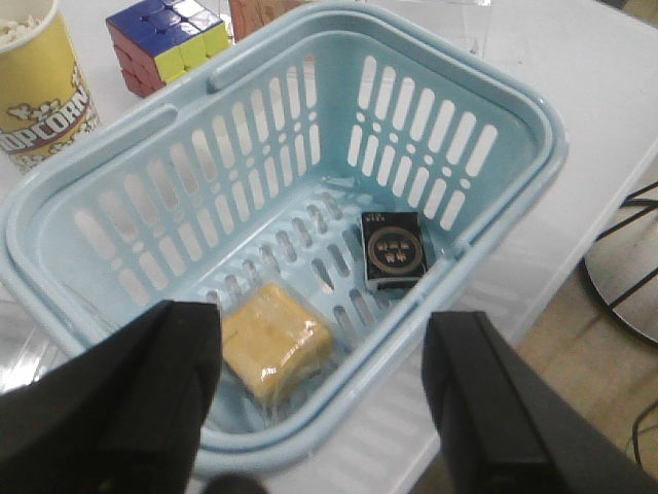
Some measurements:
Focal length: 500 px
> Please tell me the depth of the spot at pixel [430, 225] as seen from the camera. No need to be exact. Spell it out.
forty-seven centimetres
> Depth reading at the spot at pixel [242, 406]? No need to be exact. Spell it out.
thirty-nine centimetres
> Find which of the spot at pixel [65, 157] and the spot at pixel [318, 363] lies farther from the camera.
the spot at pixel [318, 363]
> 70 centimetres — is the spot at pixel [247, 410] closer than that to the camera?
yes
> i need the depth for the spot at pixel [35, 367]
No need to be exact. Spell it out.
forty-two centimetres
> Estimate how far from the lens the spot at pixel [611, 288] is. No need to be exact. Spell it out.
one hundred thirty-four centimetres
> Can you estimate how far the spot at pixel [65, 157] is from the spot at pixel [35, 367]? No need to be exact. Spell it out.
twenty-one centimetres
